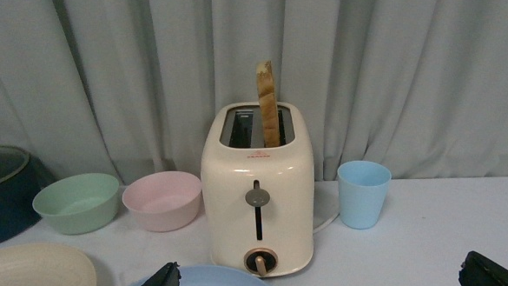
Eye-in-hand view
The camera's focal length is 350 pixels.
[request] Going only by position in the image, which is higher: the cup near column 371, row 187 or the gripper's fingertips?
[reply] The cup near column 371, row 187.
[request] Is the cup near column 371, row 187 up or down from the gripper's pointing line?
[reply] Down.
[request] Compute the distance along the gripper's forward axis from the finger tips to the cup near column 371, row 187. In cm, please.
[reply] About 33.0 cm.
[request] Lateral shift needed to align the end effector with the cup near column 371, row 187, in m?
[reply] Right 0.117 m.
